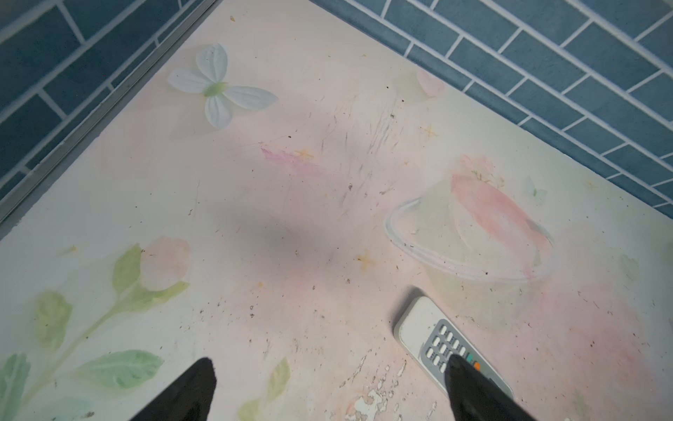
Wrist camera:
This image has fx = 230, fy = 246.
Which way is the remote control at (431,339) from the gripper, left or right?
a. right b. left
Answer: a
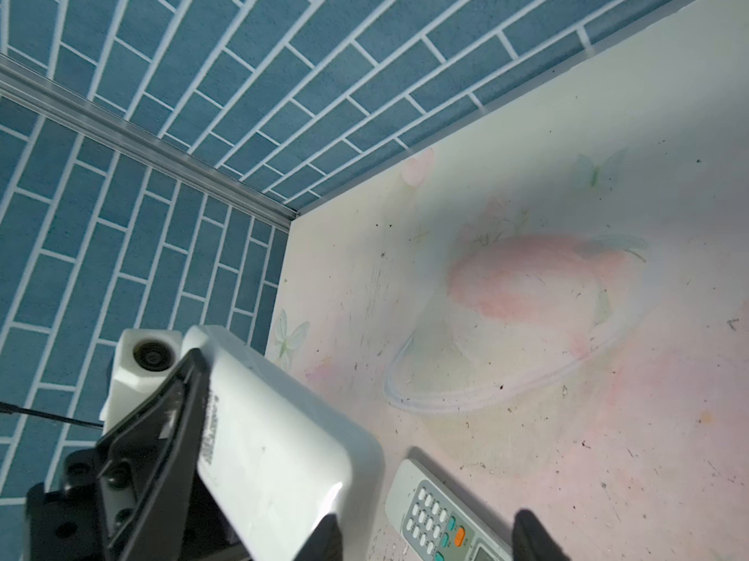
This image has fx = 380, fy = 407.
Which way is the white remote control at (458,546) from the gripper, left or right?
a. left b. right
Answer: b
